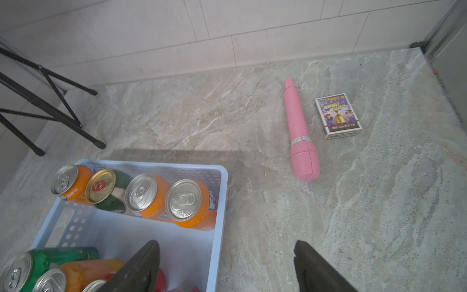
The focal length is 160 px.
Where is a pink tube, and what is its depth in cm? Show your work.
Pixel: (300, 131)
Opposite edges: (295, 85), (307, 181)
Apparent span = sqrt((307 - 295)^2 + (181 - 85)^2) = 97 px
Physical span: about 20.6 cm
Distance from the camera = focal length * physical span / apparent span = 160 * 20.6 / 97 = 34.0 cm
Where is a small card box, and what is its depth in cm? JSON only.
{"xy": [337, 115], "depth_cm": 33.1}
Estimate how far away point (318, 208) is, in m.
0.283
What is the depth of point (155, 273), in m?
0.084
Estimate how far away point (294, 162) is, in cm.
29.7
